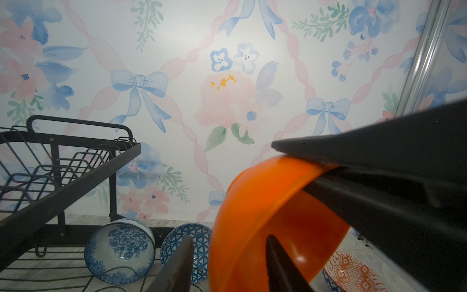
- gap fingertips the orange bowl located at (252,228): 3.8 centimetres
